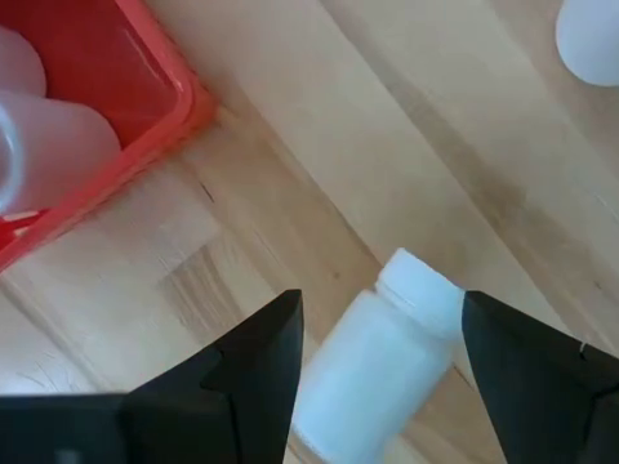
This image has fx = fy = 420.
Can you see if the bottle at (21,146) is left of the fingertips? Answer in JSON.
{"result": true}
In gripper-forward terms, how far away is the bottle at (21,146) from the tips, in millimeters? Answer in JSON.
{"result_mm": 33}
